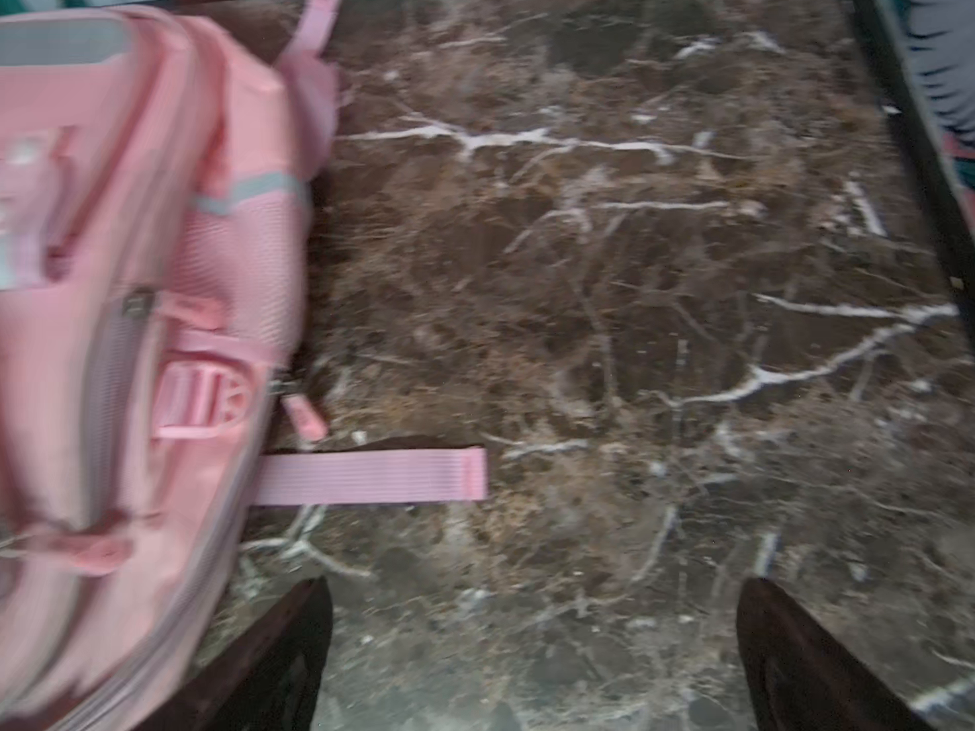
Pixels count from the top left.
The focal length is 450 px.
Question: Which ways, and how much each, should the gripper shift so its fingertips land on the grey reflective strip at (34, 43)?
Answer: 26.5cm to the left, 11.8cm up, 22.7cm forward.

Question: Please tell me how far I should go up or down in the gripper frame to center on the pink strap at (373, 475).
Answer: 8.0cm down.

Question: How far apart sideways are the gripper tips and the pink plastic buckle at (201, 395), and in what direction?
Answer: 15.1cm to the left.

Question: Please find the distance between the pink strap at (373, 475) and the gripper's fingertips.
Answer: 17.0cm.

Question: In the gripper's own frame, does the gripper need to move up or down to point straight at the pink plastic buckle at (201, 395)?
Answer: Down.

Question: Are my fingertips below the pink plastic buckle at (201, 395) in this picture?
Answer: Yes.

